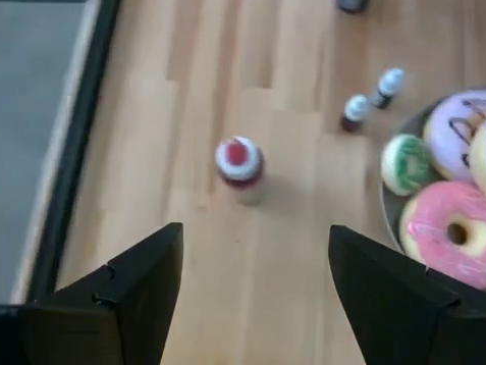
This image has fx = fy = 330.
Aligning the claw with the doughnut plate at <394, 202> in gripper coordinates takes 122 mm right and 50 mm down.
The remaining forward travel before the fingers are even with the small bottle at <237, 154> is 109 mm.
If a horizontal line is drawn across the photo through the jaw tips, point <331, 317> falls below it.
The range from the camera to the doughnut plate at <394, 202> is 268 mm.
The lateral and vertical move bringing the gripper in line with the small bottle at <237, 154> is 7 mm left and 1 mm up.
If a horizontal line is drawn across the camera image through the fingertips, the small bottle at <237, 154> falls above it.
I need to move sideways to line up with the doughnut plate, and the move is 122 mm right.
